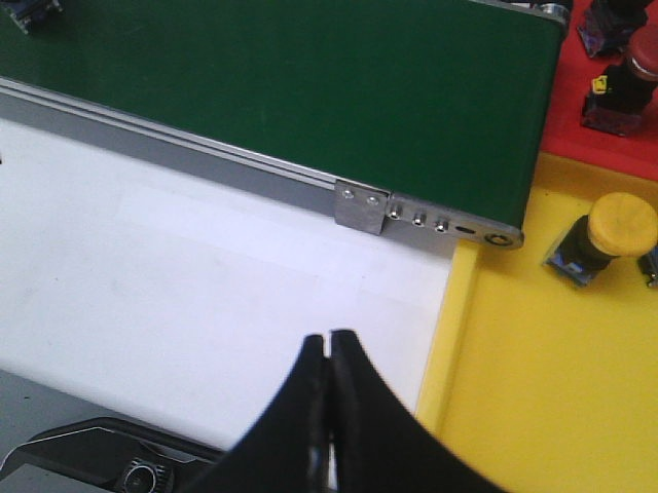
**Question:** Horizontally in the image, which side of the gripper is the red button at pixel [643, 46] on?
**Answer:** right

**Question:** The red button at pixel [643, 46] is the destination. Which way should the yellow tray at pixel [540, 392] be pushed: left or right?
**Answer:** right

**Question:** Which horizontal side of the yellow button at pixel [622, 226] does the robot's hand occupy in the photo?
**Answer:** left

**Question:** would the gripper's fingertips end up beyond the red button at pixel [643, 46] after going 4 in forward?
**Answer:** No

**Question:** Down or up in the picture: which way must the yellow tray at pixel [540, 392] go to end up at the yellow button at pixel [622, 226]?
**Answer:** up

